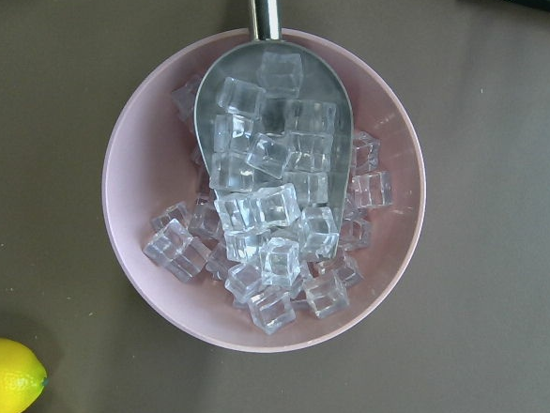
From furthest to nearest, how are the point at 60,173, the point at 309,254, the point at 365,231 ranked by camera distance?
the point at 60,173 → the point at 365,231 → the point at 309,254

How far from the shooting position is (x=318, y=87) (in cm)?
27.0

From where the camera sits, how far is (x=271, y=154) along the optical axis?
0.275m

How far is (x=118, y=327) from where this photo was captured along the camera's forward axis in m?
0.376

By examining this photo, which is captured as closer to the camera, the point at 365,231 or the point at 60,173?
the point at 365,231

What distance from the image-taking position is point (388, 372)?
0.365 m

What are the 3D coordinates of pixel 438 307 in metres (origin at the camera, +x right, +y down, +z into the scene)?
(0.137, 0.084, 0.361)

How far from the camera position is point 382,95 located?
0.879ft

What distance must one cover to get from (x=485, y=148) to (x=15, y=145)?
0.395 metres

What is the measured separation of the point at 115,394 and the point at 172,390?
0.165 ft

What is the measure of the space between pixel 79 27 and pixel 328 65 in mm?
230

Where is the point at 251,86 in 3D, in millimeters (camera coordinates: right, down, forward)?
(-15, -76, 277)

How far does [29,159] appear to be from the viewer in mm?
374

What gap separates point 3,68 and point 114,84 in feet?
0.320

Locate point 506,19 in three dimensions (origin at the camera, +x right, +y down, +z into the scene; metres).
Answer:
(0.186, -0.150, 0.348)

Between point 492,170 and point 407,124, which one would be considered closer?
point 407,124

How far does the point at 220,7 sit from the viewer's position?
0.360 metres

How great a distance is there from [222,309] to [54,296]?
0.549 ft

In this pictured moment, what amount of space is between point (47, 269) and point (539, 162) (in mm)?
423

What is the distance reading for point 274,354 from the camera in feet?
1.215

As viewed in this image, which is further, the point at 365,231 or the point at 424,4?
the point at 424,4

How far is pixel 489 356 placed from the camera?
0.360m

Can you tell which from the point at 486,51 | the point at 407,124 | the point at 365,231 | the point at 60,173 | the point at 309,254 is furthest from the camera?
the point at 60,173
